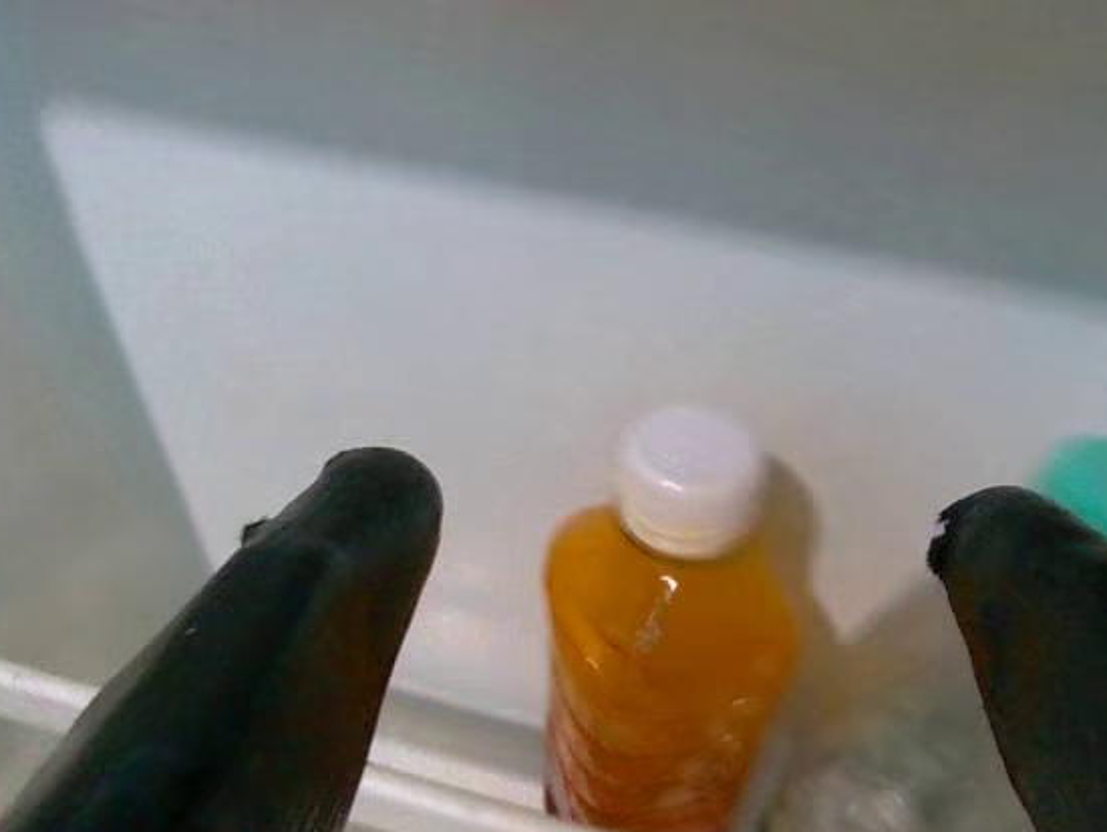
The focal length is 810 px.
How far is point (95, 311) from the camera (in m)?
0.212
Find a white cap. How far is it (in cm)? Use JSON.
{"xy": [693, 468], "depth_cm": 16.0}
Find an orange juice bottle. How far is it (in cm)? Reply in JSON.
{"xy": [675, 633], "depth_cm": 17.0}
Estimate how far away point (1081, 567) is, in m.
0.077
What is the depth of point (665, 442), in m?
0.164
